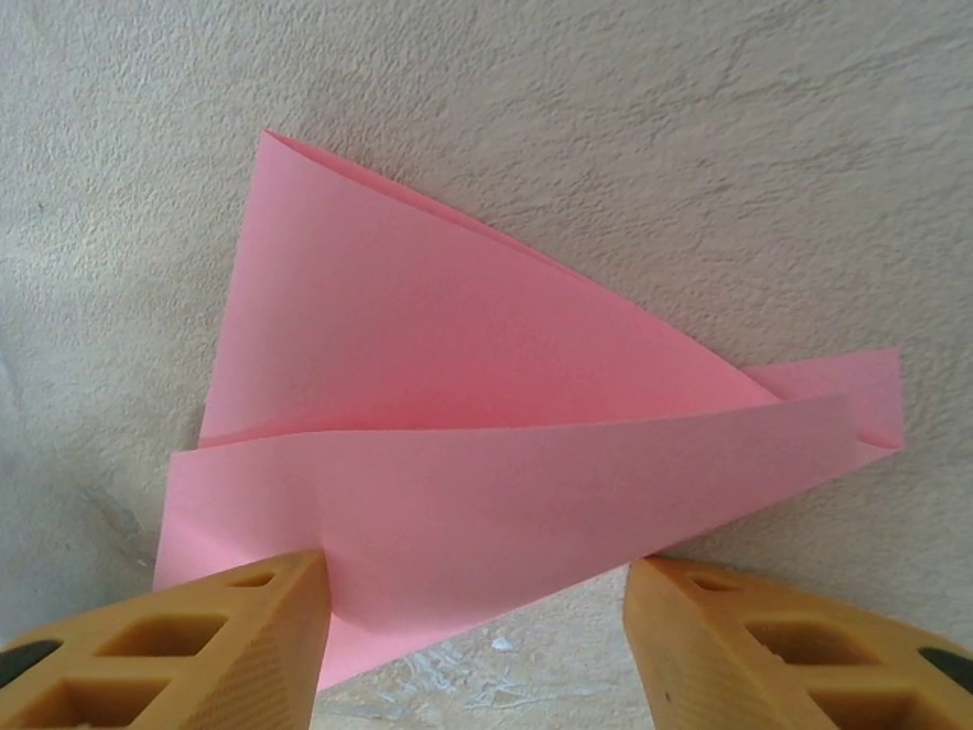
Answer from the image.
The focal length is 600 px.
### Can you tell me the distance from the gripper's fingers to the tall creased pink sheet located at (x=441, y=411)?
approximately 3.0 centimeters

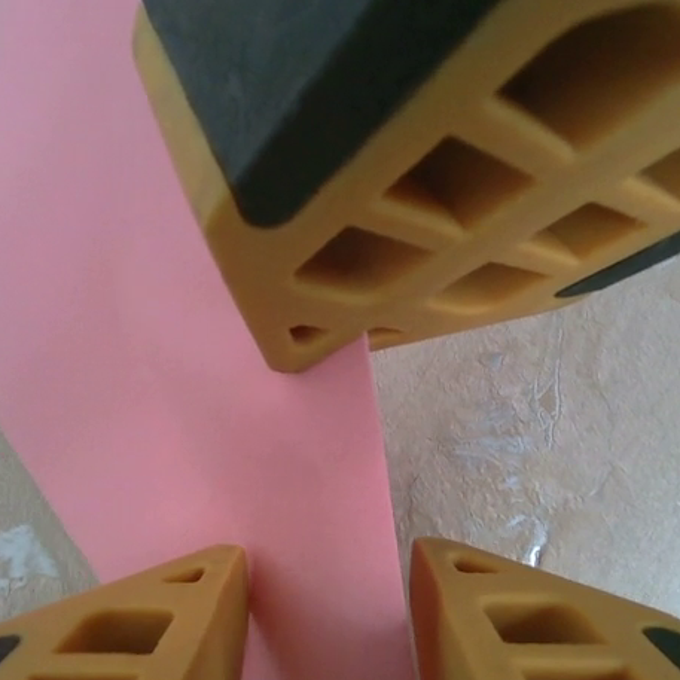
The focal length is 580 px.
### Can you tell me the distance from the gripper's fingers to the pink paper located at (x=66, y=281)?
approximately 9.0 centimeters

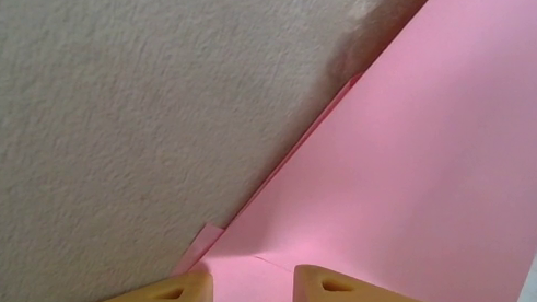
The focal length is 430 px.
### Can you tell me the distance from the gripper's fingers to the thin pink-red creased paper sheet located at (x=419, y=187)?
approximately 6.9 centimeters

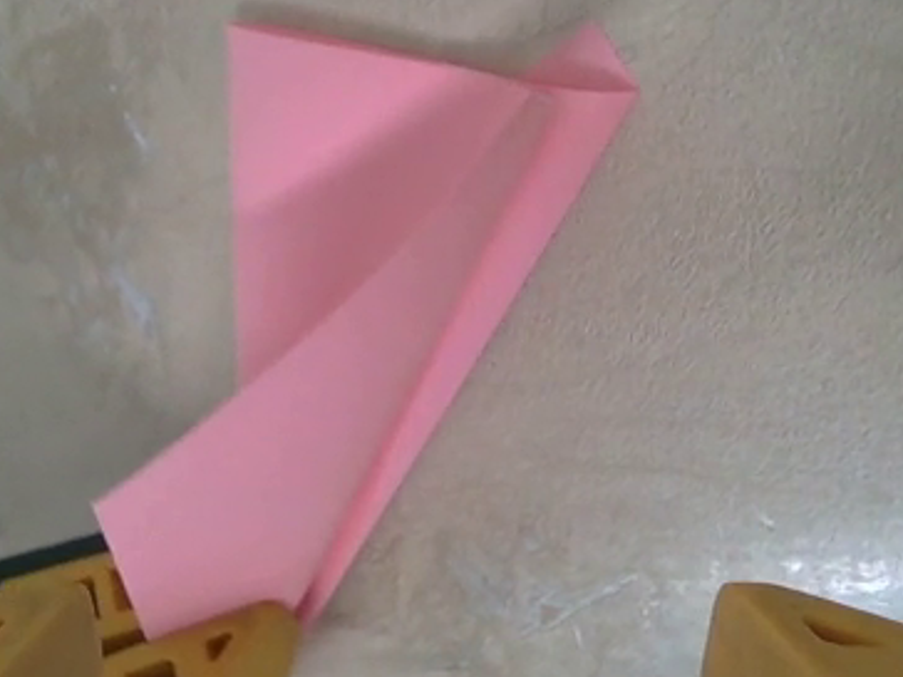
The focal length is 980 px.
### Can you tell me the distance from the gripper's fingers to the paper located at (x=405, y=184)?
approximately 9.3 centimeters

